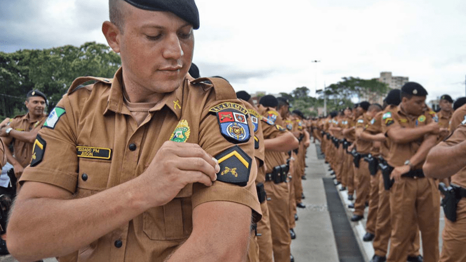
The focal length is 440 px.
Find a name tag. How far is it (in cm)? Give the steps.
Pixel: (94, 152)
Edge pixels: (76, 151), (111, 154)
Apparent span = sqrt((111 - 76)^2 + (154 - 151)^2) = 35 px
Real span ≈ 9.5 cm
Depth = focal length * real span / apparent span = 440 * 9.5 / 35 = 119.4 cm
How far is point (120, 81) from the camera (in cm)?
134.2
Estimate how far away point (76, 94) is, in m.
1.303
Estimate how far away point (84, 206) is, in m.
1.051
